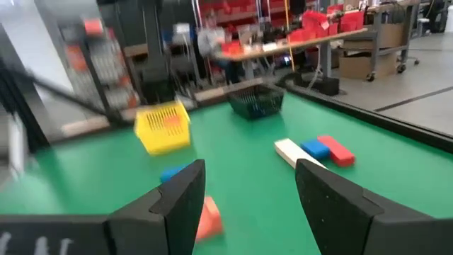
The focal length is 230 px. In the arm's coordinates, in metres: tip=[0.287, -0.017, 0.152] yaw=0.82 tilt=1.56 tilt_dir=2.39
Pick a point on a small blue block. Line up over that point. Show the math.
Small blue block: at (313, 147)
Spot straight below the gripper: below the image
Offset right in the image ≈ 0.107 m
Offset up in the image ≈ 0.240 m
Image right, in the arm's axes = (cos(yaw), sin(yaw)) = (cos(0.82), sin(0.82)) = (0.682, 0.731)
Image up, in the arm's axes = (-sin(yaw), cos(yaw)) = (-0.731, 0.682)
Move = offset right × image right + offset up × image up = 0.107 × (0.682, 0.731) + 0.240 × (-0.731, 0.682) = (-0.102, 0.242) m
New position = tip + move = (0.287, -0.017) + (-0.102, 0.242) = (0.185, 0.225) m
Distance to move = √((-0.102)² + 0.242²) = 0.263 m
Lined up before the move (within 0.02 m)? 0.263 ≥ 0.02, so no
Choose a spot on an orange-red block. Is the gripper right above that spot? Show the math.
Orange-red block: at (209, 226)
Spot straight below the gripper: below the image
Offset right in the image ≈ -0.062 m
Offset up in the image ≈ 0.116 m
Image right, in the arm's axes = (cos(yaw), sin(yaw)) = (cos(0.82), sin(0.82)) = (0.682, 0.731)
Image up, in the arm's axes = (-sin(yaw), cos(yaw)) = (-0.731, 0.682)
Move = offset right × image right + offset up × image up = -0.062 × (0.682, 0.731) + 0.116 × (-0.731, 0.682) = (-0.127, 0.034) m
New position = tip + move = (0.287, -0.017) + (-0.127, 0.034) = (0.160, 0.017) m
Distance to move = √((-0.127)² + 0.034²) = 0.131 m
Lined up (within 0.02 m)? 0.131 ≥ 0.02, so no
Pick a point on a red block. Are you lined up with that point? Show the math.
Red block: at (343, 158)
Spot straight below the gripper: below the image
Offset right in the image ≈ 0.139 m
Offset up in the image ≈ 0.207 m
Image right, in the arm's axes = (cos(yaw), sin(yaw)) = (cos(0.82), sin(0.82)) = (0.682, 0.731)
Image up, in the arm's axes = (-sin(yaw), cos(yaw)) = (-0.731, 0.682)
Move = offset right × image right + offset up × image up = 0.139 × (0.682, 0.731) + 0.207 × (-0.731, 0.682) = (-0.057, 0.243) m
New position = tip + move = (0.287, -0.017) + (-0.057, 0.243) = (0.230, 0.226) m
Distance to move = √((-0.057)² + 0.243²) = 0.250 m
Lined up (within 0.02 m)? 0.250 ≥ 0.02, so no
